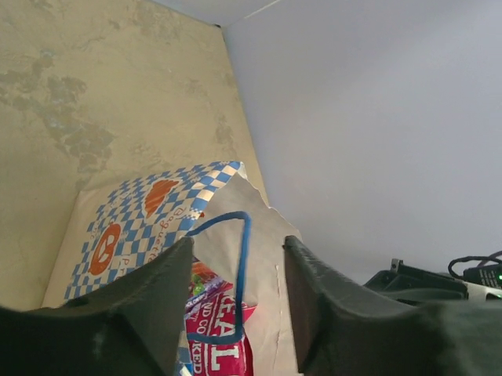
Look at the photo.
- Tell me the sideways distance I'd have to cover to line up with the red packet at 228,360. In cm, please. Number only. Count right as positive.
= -2.2
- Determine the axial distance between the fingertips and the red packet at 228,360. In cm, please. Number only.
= 0.7
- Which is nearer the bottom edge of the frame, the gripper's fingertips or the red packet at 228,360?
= the red packet at 228,360
